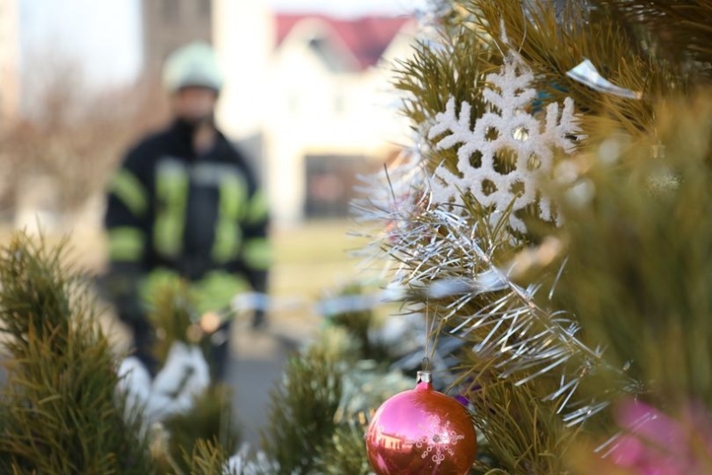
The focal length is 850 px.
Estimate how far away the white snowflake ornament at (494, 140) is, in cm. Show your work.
Edge pixels: (513, 58), (513, 212)
Physical size ≈ 13.7 cm
Size in pixels = 212 - 58 = 154 px
Depth = focal length * physical size / size in pixels = 850 * 13.7 / 154 = 75.6 cm
